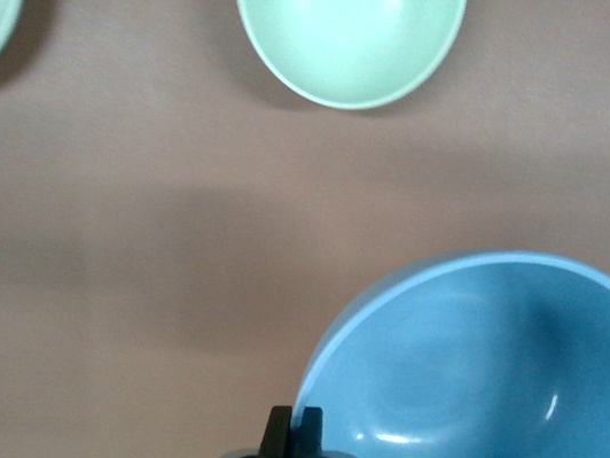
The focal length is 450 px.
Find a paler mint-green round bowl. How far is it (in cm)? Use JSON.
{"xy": [349, 54], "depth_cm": 31.0}
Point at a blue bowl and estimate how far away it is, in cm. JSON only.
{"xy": [505, 375], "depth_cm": 18.9}
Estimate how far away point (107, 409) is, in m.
0.412
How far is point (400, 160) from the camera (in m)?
0.348
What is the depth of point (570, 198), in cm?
36.6
